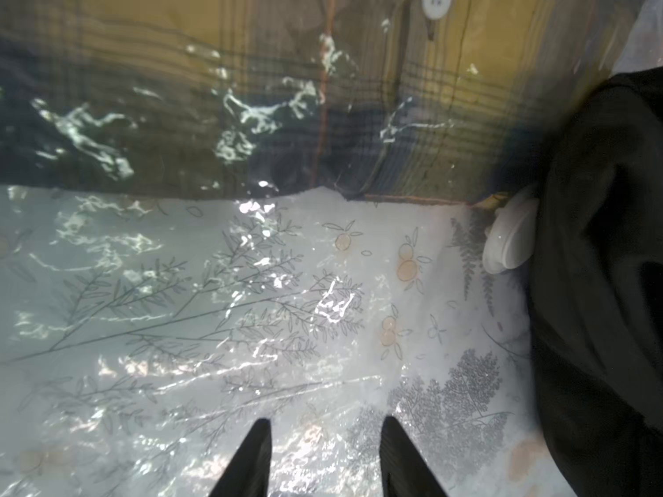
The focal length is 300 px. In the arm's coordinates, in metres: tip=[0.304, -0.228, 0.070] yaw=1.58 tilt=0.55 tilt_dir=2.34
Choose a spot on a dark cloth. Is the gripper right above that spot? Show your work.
Dark cloth: pixel (636, 307)
Where the gripper would land: (277, 364)
Offset right in the picture ~ 0.138 m
Offset up in the picture ~ 0.029 m
Picture right, in the arm's axes = (cos(yaw), sin(yaw)) = (cos(1.58), sin(1.58)) = (-0.009, 1.000)
Picture up, in the arm's axes = (-sin(yaw), cos(yaw)) = (-1.000, -0.009)
Move = offset right * picture right + offset up * picture up = 0.138 * (-0.009, 1.000) + 0.029 * (-1.000, -0.009) = (-0.030, 0.138) m
Goal = tip + move = (0.304, -0.228) + (-0.030, 0.138) = (0.274, -0.090) m
Length of the move = sqrt((-0.030)**2 + 0.138**2) = 0.141 m
Lined up (within 0.02 m)? 0.141 >= 0.02, so no
